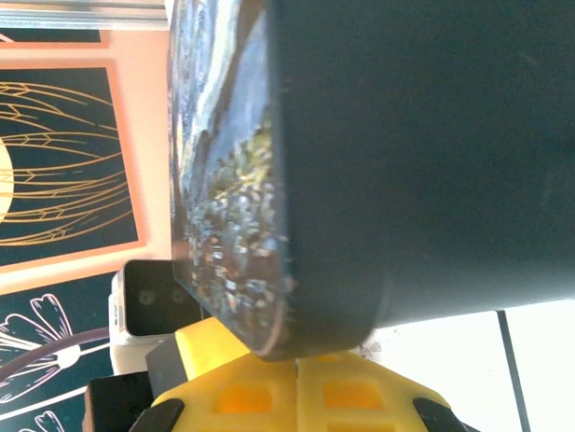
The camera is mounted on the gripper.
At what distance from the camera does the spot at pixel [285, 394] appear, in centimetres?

Close to 6.5 cm.

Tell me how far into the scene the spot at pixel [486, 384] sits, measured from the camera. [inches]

Somewhere near 5.3 in.

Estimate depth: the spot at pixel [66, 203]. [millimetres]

Looks like 599 mm.

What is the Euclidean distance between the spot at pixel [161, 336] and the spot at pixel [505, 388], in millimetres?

Close to 154 mm.

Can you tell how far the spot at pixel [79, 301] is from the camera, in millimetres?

Roughly 591 mm.

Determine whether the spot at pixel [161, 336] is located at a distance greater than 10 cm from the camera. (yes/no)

yes

